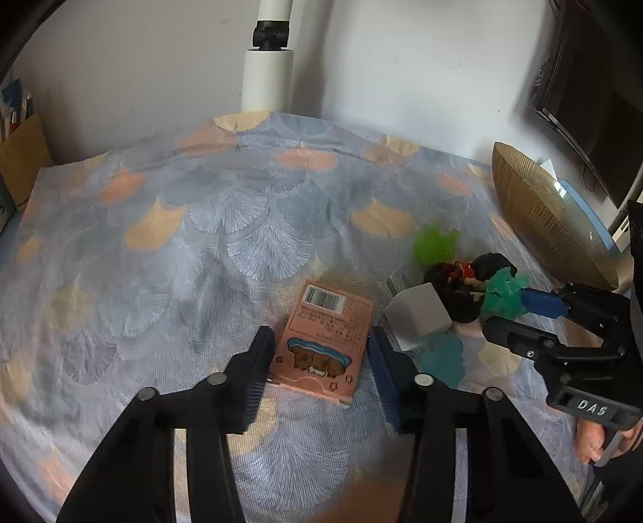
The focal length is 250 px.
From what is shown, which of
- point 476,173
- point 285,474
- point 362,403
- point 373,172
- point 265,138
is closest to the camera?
point 285,474

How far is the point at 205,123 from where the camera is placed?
186mm

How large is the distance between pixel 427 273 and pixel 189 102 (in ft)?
1.063

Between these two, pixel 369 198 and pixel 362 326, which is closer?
pixel 362 326

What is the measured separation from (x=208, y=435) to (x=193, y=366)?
0.222ft

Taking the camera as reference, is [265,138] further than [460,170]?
No

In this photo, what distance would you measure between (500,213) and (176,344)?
1.192 ft

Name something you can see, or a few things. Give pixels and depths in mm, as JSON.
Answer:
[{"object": "pink box", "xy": [322, 342], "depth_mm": 110}, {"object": "white lamp post", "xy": [267, 77], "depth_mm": 165}]

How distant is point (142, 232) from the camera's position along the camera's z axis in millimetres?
150

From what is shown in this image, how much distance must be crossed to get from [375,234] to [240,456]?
6.77 inches

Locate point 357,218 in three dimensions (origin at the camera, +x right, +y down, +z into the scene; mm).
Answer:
(31, -41, 194)

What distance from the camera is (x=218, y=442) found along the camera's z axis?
0.162ft

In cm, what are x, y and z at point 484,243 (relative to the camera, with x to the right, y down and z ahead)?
(16.5, -2.5, 20.6)

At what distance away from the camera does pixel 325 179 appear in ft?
0.651

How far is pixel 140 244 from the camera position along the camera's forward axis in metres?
0.145

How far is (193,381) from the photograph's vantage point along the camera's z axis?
0.104m

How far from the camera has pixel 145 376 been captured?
0.099 metres

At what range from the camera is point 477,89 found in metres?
0.245
